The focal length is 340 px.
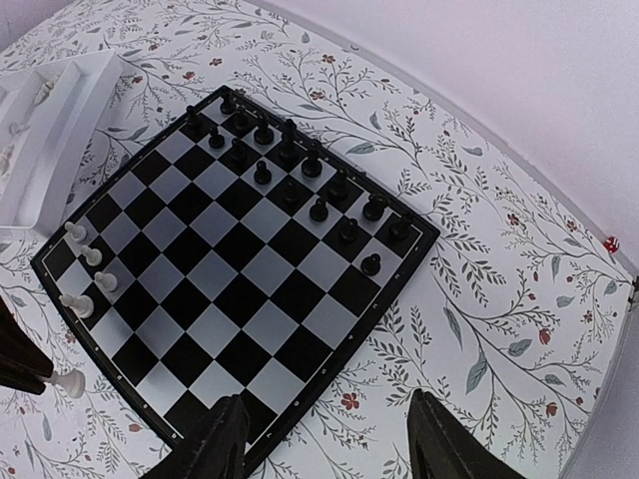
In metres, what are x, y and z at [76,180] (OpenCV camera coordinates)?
(-0.269, -0.063, 0.305)

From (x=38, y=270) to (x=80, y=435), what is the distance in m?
0.157

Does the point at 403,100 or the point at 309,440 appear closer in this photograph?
the point at 309,440

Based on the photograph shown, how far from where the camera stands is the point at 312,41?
41.6 cm

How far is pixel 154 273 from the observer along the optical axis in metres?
0.257

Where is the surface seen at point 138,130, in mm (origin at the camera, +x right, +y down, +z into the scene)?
(-207, -121, 335)

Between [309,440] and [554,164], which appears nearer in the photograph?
[309,440]

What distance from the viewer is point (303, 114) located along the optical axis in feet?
1.170

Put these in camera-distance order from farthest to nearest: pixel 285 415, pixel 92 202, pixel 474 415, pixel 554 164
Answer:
pixel 554 164
pixel 92 202
pixel 474 415
pixel 285 415

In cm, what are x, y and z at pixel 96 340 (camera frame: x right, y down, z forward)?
(-18.4, 8.5, 22.9)

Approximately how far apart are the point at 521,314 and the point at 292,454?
24.1 cm

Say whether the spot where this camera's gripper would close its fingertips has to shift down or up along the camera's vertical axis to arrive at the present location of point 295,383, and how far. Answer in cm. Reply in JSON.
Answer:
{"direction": "down", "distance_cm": 5.5}

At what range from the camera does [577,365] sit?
264mm

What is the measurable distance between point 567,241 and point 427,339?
0.215 meters

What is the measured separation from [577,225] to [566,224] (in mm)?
21

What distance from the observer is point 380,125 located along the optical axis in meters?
0.359

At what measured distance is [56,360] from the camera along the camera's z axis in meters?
0.231

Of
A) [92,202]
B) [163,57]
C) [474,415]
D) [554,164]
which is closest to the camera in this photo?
[474,415]

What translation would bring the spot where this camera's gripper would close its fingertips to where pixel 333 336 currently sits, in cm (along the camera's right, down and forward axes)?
(0.9, 2.3, 15.7)

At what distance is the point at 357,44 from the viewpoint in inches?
16.97

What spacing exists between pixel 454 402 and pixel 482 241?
15.5cm

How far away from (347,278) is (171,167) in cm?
19.4

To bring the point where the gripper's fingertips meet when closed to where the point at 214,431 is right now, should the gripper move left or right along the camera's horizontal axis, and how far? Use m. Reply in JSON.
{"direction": "left", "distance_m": 0.028}

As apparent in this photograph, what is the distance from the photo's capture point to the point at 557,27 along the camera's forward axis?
9.41 inches

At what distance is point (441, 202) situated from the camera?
1.066 feet

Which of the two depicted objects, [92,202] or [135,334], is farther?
[92,202]

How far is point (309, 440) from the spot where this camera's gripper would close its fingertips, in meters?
0.173
